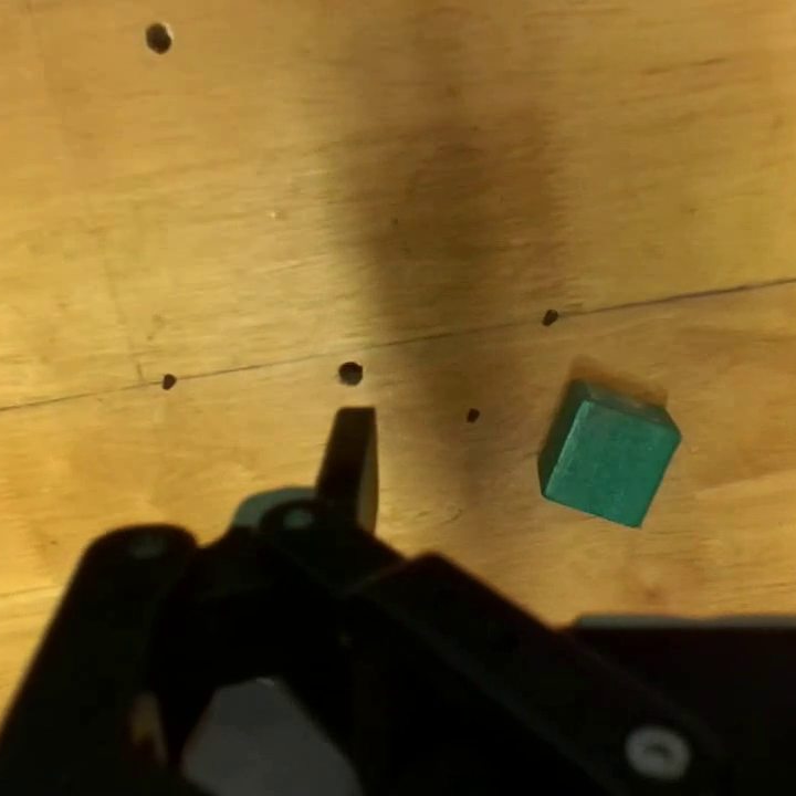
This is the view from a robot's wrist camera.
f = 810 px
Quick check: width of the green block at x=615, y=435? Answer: Roughly 44mm
